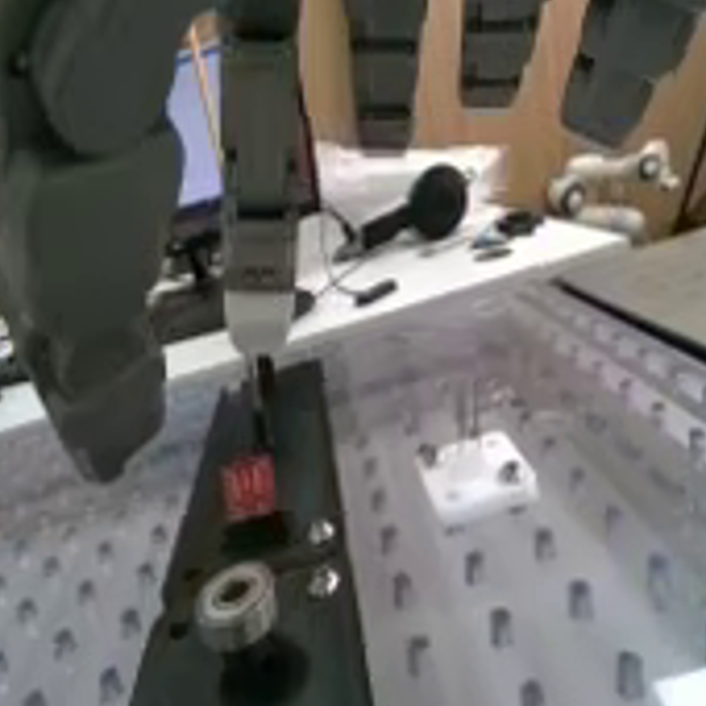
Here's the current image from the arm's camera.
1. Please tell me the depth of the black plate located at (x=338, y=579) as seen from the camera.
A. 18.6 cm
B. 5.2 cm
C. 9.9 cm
A
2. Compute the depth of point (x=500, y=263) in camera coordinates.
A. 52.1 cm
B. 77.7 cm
B
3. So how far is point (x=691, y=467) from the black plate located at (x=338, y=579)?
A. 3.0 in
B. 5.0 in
B
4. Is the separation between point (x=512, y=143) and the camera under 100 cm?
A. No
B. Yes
A
